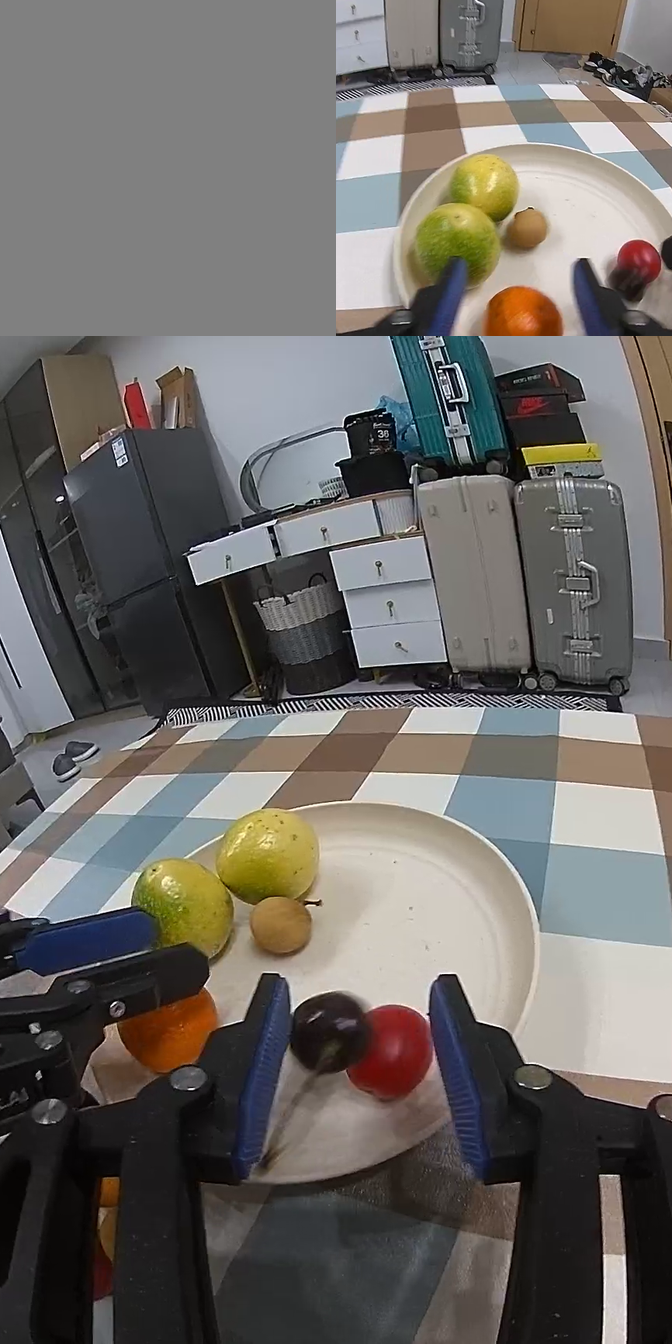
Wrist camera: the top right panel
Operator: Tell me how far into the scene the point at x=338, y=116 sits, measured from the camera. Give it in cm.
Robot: I'd say 31.8 cm.
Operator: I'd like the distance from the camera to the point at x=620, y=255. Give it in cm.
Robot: Looks like 16.4 cm.
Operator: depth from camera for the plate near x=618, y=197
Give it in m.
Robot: Approximately 0.223 m.
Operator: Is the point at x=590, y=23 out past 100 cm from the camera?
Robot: Yep
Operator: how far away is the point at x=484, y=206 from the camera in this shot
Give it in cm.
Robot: Close to 16.7 cm.
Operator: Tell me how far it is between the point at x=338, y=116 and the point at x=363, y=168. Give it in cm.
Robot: approx 13.3 cm
